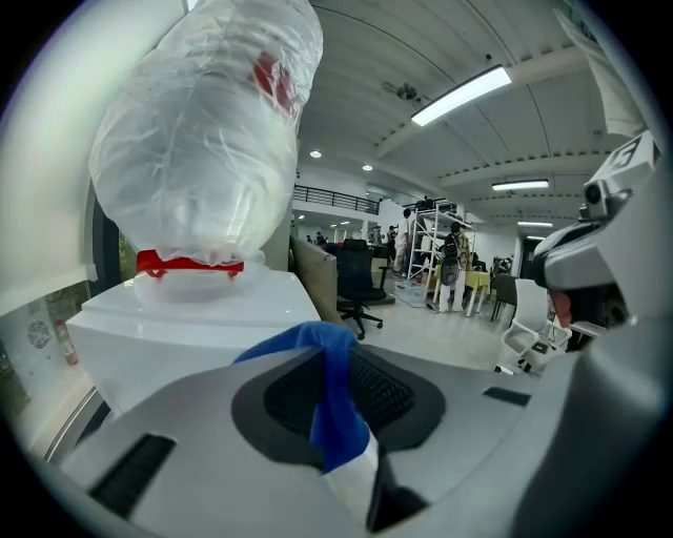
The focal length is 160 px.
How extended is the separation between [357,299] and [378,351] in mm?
1520

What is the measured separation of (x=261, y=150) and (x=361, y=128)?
2.96 m

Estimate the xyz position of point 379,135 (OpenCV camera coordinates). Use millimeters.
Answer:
(732, -2267, 2179)

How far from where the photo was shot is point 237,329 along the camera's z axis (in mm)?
111

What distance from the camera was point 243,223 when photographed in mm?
132

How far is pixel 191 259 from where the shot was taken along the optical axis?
4.16 inches

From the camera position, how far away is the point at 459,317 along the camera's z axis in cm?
221.3

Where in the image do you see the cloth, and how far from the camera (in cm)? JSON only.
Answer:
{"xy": [333, 399], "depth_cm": 9.7}

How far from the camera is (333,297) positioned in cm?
97.5

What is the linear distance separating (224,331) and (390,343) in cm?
173.9

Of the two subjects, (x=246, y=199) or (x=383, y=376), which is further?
(x=246, y=199)

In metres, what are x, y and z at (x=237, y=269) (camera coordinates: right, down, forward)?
(-0.103, 0.002, 0.149)

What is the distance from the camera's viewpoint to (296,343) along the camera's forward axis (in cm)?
11.4

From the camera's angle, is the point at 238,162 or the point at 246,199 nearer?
the point at 238,162

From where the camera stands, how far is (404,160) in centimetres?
279.8

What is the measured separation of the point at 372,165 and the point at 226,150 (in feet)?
11.12

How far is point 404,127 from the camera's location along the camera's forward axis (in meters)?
1.82

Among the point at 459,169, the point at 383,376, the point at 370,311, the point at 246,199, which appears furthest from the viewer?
the point at 459,169
